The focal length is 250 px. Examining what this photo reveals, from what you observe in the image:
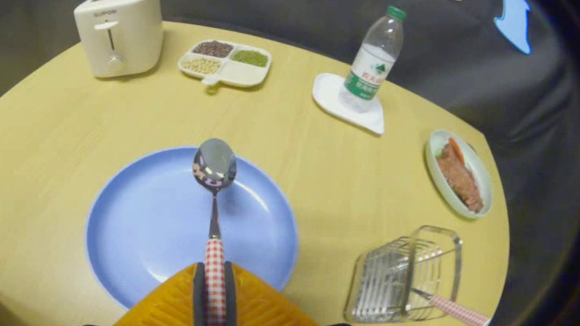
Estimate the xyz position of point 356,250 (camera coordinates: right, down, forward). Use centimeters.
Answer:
(8.6, 11.8, 28.5)

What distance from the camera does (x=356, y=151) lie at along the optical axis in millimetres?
389

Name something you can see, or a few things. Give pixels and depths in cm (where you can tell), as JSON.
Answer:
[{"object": "wire cutlery holder", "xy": [404, 275]}, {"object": "water bottle", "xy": [374, 63]}, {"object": "blue plate", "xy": [140, 219], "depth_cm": 22.0}, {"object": "spoon", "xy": [214, 187], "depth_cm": 20.7}, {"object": "white toaster", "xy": [119, 29], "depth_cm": 27.3}, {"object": "yellow table", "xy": [26, 148], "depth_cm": 22.0}]

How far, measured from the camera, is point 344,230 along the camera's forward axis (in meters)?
0.297

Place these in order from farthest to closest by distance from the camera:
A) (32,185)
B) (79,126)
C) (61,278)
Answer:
(79,126)
(32,185)
(61,278)

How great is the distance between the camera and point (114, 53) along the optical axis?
0.304m

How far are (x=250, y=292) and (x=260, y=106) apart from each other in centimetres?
33.4

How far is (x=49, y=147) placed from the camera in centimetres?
23.6

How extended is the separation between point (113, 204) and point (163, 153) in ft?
0.277

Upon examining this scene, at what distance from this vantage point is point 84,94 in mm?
309

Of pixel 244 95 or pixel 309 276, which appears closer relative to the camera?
pixel 309 276

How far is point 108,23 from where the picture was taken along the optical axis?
0.833 feet

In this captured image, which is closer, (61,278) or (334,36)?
(61,278)

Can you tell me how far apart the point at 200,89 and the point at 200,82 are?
0.026 meters

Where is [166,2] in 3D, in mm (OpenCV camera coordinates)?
(-311, -547, 537)

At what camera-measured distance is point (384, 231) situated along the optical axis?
315mm

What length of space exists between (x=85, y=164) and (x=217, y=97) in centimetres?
23.0

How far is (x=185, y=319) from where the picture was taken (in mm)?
75
